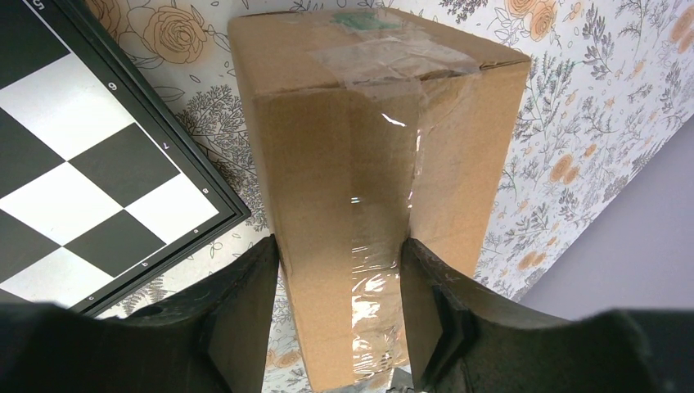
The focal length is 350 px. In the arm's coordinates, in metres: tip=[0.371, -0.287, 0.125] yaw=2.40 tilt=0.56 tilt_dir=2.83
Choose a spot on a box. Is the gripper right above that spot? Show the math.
Box: pixel (381, 93)
Spot straight below the gripper: (343, 244)
Error right in the picture ≈ 0.005 m
Error up in the picture ≈ 0.068 m
Picture right, in the arm's axes = (cos(yaw), sin(yaw)) = (cos(2.40), sin(2.40)) = (-0.737, 0.675)
Picture up, in the arm's axes = (-sin(yaw), cos(yaw)) = (-0.675, -0.737)
Move = error right * picture right + error up * picture up = 0.005 * (-0.737, 0.675) + 0.068 * (-0.675, -0.737) = (-0.050, -0.047) m
New position = tip + move = (0.371, -0.287) + (-0.050, -0.047) = (0.321, -0.334) m
Length of the move = sqrt((-0.050)^2 + (-0.047)^2) = 0.069 m
Lined up (within 0.02 m)? 0.069 >= 0.02, so no
